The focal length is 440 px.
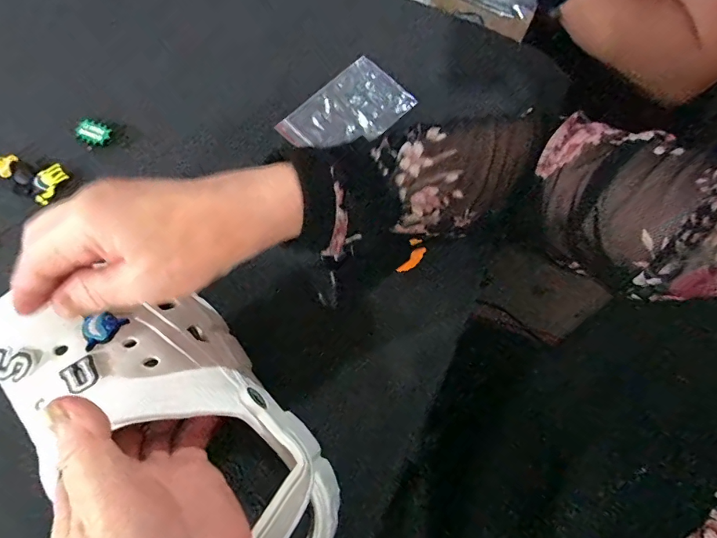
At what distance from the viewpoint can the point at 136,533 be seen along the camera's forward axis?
0.567 feet

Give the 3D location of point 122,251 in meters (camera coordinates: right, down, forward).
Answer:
(-0.110, -0.008, 0.207)

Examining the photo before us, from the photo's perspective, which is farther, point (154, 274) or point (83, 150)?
point (83, 150)

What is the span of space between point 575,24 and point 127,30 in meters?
0.447

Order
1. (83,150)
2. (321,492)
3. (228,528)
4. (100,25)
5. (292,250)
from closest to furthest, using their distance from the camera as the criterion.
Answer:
1. (228,528)
2. (321,492)
3. (292,250)
4. (83,150)
5. (100,25)

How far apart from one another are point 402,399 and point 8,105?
43.0 cm

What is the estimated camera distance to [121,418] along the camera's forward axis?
0.218 metres

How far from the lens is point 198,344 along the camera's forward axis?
0.273 meters

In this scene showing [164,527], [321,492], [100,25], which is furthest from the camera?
[100,25]

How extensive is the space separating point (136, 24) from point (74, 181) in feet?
0.553

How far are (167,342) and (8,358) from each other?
0.086 metres

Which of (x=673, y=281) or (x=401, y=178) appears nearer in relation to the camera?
(x=673, y=281)

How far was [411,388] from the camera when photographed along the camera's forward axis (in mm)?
343

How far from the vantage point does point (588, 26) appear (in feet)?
1.493

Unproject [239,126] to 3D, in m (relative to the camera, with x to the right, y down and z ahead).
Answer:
(-0.107, -0.128, 0.400)

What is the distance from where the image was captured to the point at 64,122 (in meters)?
0.394

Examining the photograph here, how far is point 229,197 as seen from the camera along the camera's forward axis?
219 millimetres

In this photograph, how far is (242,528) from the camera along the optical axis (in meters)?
0.207

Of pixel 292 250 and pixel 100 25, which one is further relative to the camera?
pixel 100 25

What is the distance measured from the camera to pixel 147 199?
207 millimetres

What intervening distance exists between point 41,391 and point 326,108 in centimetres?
29.9

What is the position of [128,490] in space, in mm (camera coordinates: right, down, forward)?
(-95, 91, 183)

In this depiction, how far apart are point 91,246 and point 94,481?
4.01 inches
